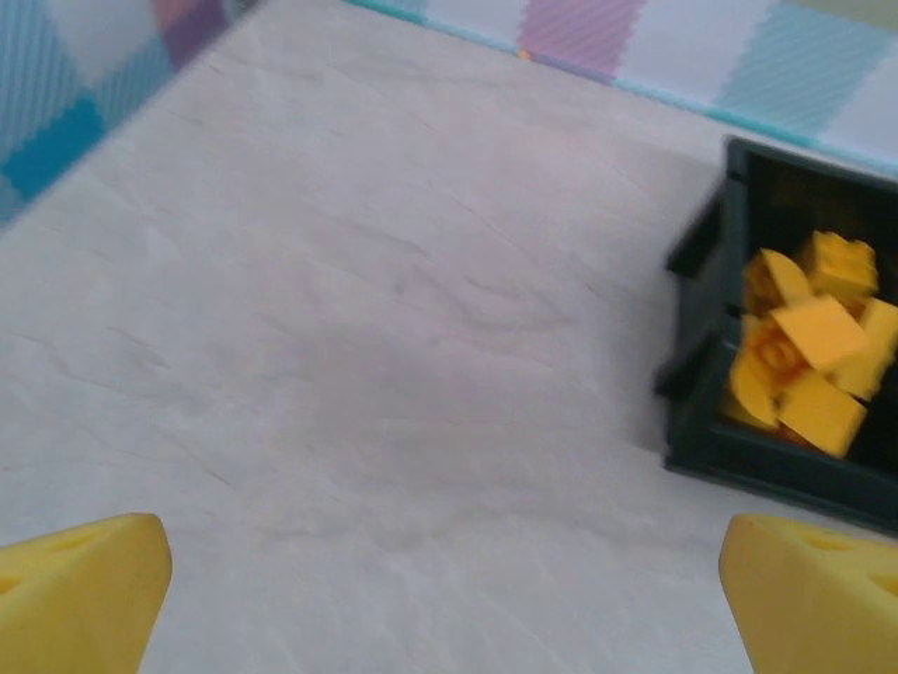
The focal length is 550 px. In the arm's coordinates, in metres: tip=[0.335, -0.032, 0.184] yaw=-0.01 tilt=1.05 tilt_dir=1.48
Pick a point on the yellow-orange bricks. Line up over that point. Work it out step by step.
Yellow-orange bricks: at (807, 351)
Going straight down, the gripper lands at: (391, 639)
Gap right in the image ≈ 0.180 m
Gap up in the image ≈ 0.110 m
Image right, in the arm's axes = (cos(yaw), sin(yaw)) = (cos(-0.01), sin(-0.01)) = (1.000, -0.010)
Image up, in the arm's axes = (-sin(yaw), cos(yaw)) = (0.010, 1.000)
Move = gap right · image right + gap up · image up = 0.180 · (1.000, -0.010) + 0.110 · (0.010, 1.000) = (0.181, 0.108) m
New position = tip + move = (0.335, -0.032) + (0.181, 0.108) = (0.516, 0.076) m
Length of the move = √(0.181² + 0.108²) = 0.211 m
Already lined up (within 0.02 m)? 0.211 ≥ 0.02, so no
